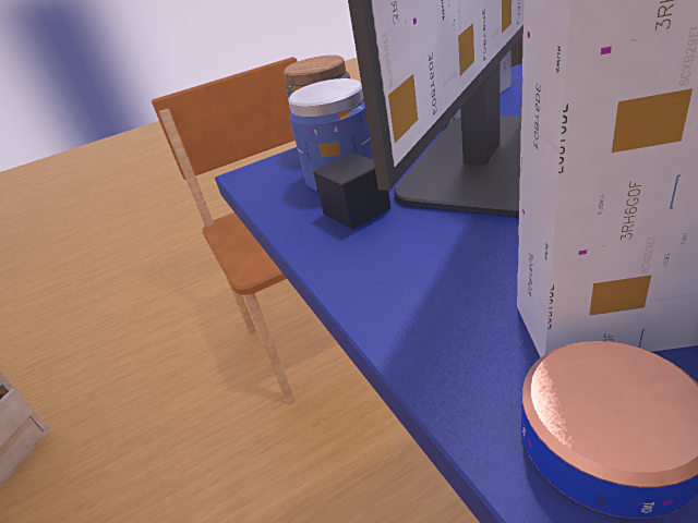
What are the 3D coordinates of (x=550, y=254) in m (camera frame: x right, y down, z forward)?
(0.106, -0.004, 0.258)

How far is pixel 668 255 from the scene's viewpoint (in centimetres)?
25.6

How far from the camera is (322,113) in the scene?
0.490 metres

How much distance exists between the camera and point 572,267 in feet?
0.850

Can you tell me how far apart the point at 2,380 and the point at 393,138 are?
157.8 centimetres

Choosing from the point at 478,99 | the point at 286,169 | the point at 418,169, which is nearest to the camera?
the point at 478,99

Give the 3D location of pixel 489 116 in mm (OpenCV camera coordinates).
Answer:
(142, -147, 495)

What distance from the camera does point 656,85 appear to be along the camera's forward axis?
20.5 cm

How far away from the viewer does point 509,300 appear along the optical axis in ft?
1.170

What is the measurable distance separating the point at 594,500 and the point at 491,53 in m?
0.363

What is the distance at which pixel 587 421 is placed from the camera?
0.230 meters

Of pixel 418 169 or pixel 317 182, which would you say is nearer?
pixel 317 182

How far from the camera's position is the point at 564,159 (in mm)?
224

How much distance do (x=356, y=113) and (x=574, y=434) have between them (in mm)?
369

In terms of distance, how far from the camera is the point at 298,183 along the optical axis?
583 millimetres

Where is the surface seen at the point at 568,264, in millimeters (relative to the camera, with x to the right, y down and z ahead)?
(116, 1, 258)

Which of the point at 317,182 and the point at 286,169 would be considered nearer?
the point at 317,182

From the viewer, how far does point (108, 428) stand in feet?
4.990

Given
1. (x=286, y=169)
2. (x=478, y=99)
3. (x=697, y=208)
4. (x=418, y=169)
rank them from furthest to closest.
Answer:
(x=286, y=169) → (x=418, y=169) → (x=478, y=99) → (x=697, y=208)

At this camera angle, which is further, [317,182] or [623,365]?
[317,182]

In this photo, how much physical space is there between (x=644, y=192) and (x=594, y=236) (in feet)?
0.098

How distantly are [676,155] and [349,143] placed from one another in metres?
0.330

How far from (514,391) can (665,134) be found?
159mm
